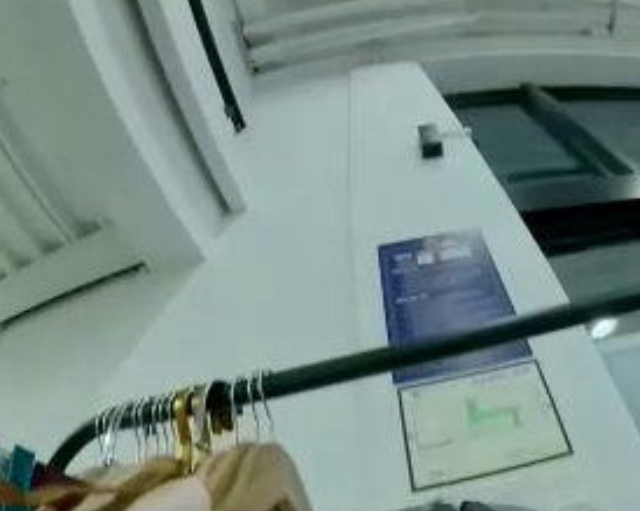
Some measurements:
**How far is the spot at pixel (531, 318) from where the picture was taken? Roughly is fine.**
27 centimetres

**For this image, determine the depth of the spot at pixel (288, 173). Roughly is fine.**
161 centimetres

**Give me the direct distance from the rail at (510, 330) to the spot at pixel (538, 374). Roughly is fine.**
43 centimetres

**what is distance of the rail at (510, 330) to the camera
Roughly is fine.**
27 centimetres

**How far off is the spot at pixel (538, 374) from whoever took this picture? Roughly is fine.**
57 centimetres

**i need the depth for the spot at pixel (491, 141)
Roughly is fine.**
241 centimetres

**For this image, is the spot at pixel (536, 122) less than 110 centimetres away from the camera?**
nope

